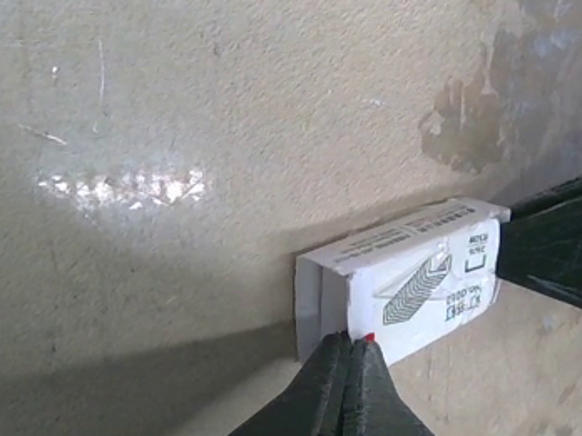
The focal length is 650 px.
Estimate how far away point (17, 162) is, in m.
0.102
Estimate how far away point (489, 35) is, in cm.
17.3
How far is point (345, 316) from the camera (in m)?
0.141
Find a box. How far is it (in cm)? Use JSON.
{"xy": [403, 281], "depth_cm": 15.0}
